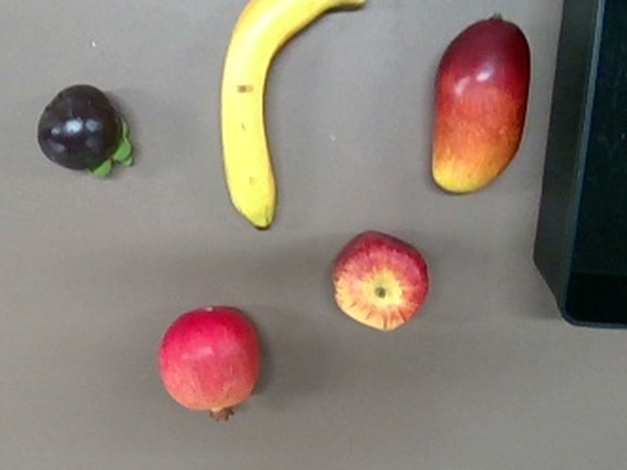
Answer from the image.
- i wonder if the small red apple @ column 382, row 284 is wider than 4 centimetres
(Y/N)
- Y
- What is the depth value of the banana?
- 50.8 centimetres
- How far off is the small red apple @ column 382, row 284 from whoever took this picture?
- 51.0 centimetres
